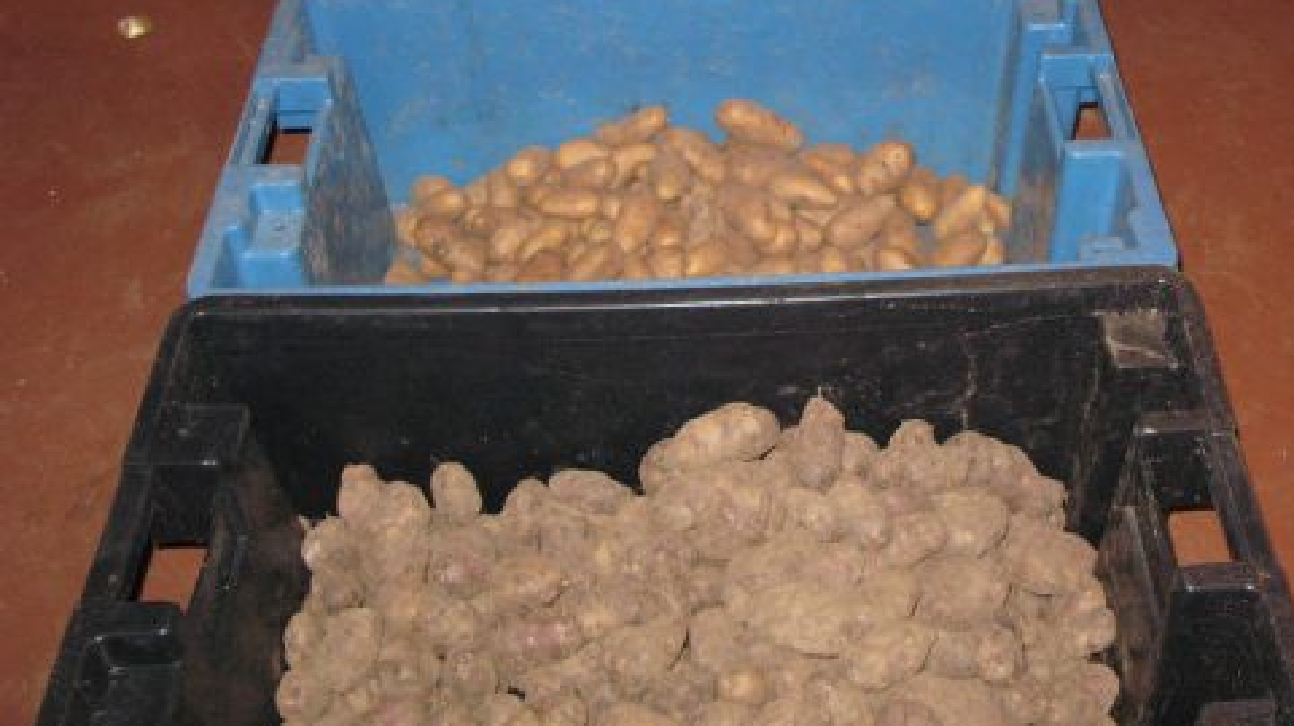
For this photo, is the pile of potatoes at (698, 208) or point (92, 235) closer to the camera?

the pile of potatoes at (698, 208)

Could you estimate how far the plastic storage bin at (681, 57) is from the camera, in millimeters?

1527 mm

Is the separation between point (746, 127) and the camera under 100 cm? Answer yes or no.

no

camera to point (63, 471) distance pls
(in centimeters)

152.9 cm

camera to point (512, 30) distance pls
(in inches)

59.0 in

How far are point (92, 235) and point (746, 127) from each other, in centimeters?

63.0 cm

